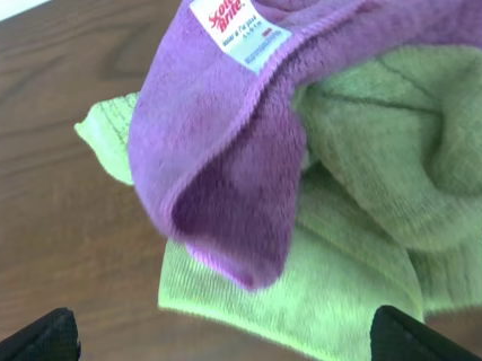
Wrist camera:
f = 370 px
What distance along the pointing axis separates the jaws from the green cloth seen at (427,122)? -> 94 mm
How far is the green cloth seen at (427,122) displaced sideways from the gripper fingers? -> 94 mm right
Would you say the end effector should go up or down, in its camera view, to point directly at the green cloth seen at (427,122)? -> up
